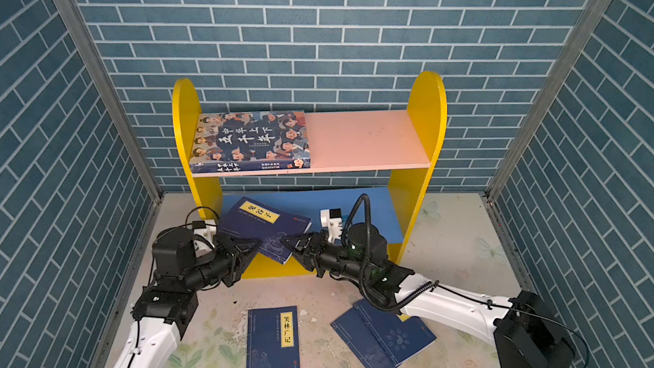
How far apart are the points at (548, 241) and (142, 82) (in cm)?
121.8
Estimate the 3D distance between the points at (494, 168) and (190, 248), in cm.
106.1
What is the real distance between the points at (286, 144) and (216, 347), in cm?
53.8
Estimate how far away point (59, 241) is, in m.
0.798
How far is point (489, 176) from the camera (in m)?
1.243
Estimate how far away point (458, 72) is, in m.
0.949
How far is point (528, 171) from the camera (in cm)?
109.0
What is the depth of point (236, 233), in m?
0.769
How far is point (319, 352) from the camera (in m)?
0.889
